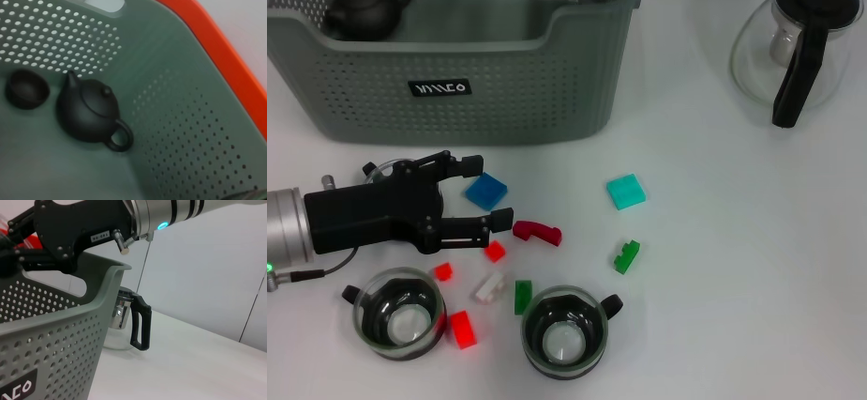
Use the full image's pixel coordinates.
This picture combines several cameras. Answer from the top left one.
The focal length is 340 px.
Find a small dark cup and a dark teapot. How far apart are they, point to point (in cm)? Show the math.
Small dark cup: pixel (28, 89), depth ≈ 36.5 cm
Dark teapot: pixel (90, 114), depth ≈ 36.3 cm
Gap across the image ≈ 7.2 cm
Depth gap = 36.5 - 36.3 = 0.2 cm
Distance = √(gap across the image² + depth gap²) = √(7.2² + 0.2²) = 7.2 cm
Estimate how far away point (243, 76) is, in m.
0.323
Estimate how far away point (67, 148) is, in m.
0.367
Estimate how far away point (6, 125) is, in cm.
34.0
